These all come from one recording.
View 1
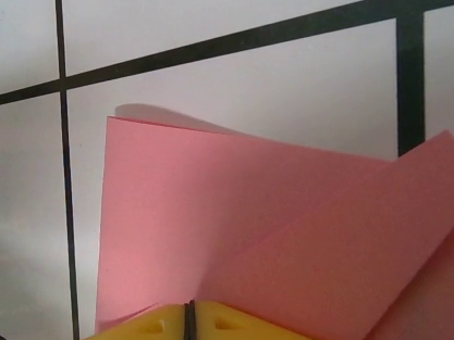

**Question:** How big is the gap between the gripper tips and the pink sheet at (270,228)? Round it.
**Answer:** 0.03 m

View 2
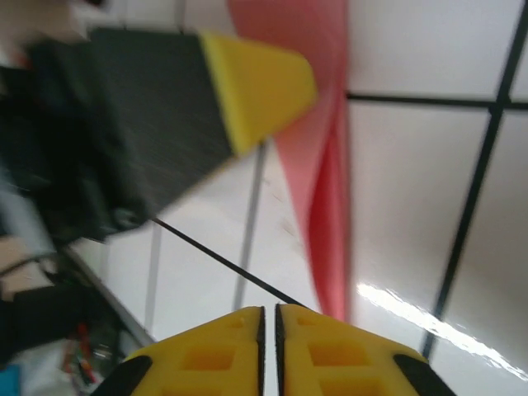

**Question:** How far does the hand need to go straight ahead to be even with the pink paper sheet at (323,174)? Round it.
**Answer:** 0.07 m

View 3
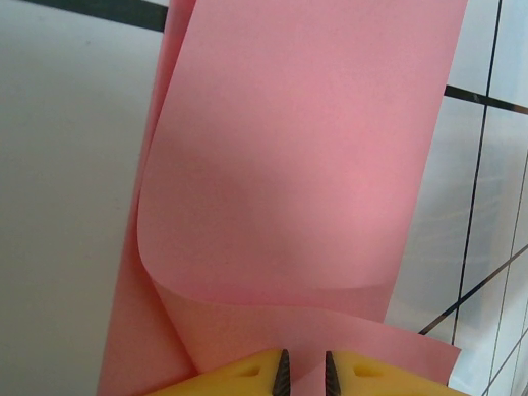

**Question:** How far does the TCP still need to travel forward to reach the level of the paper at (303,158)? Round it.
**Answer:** 0.02 m

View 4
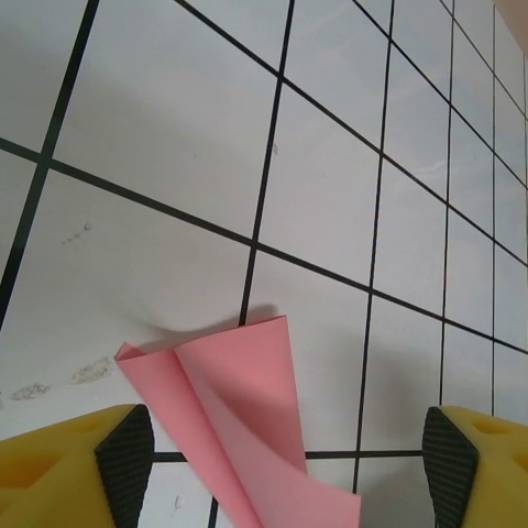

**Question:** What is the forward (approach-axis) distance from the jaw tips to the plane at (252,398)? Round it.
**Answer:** 0.09 m

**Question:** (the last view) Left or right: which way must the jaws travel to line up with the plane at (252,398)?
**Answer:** left

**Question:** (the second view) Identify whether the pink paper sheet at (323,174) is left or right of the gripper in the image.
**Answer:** right

